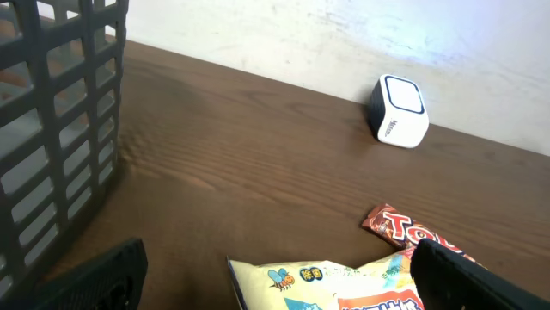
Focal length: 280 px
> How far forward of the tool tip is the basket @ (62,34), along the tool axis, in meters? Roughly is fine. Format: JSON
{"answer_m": 0.07}
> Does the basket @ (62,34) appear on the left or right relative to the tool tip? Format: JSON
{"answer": "left"}
